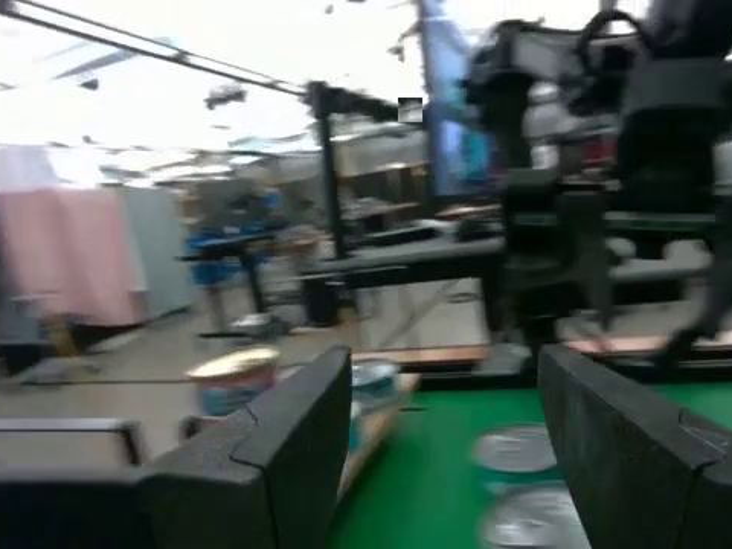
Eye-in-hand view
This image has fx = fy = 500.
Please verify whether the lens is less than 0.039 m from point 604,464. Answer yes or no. No
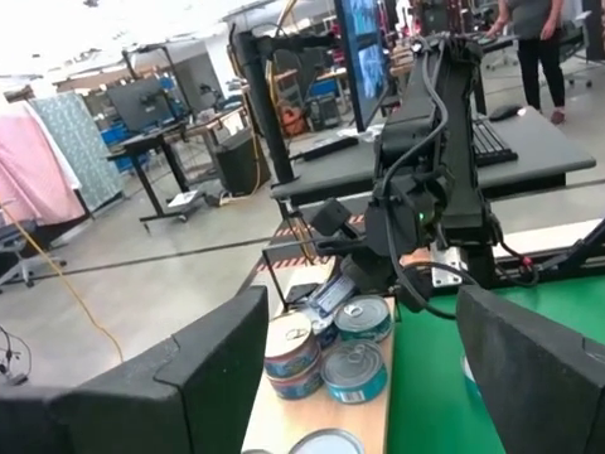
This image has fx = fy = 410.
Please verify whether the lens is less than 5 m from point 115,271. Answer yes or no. Yes
